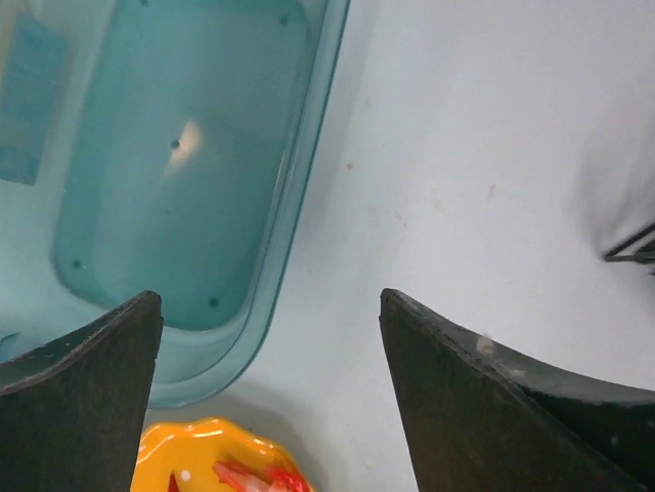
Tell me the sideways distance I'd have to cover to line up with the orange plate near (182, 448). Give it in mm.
About 69 mm left.

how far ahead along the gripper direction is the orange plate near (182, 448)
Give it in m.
Roughly 0.014 m.

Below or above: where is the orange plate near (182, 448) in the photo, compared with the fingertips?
In the photo, the orange plate near (182, 448) is below the fingertips.

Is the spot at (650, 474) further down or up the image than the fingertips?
The spot at (650, 474) is further down in the image.

